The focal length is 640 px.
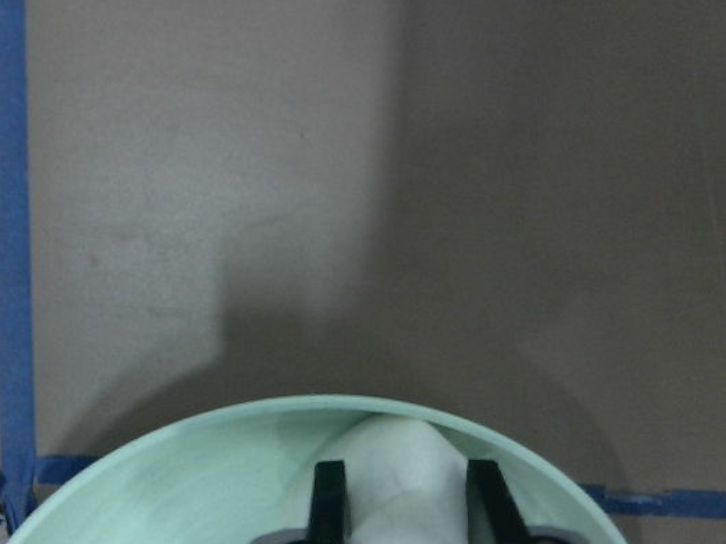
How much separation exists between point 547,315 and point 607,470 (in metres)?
0.055

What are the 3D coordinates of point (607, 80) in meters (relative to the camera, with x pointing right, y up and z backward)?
(0.065, 0.051, -0.171)

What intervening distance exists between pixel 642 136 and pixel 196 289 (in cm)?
12.9

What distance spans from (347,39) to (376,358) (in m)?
0.087

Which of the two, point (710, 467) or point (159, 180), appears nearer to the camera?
point (159, 180)

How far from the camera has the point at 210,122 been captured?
166 mm

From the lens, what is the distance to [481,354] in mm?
186

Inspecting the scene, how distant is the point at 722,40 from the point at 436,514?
14.3 cm

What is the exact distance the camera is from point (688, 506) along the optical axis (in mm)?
203

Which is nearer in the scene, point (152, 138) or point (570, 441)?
point (152, 138)

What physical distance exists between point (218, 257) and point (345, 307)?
37 millimetres

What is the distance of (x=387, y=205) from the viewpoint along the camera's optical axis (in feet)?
0.571

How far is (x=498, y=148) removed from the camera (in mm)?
173

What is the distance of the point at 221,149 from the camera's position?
167 millimetres

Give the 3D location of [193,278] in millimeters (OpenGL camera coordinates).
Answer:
(-46, -2, -174)

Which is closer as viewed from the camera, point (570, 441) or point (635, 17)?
point (635, 17)

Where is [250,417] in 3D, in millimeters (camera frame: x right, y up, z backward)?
(-29, -37, -163)

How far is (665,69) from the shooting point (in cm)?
17.2

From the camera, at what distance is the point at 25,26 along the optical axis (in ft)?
0.515

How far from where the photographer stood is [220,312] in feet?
0.578
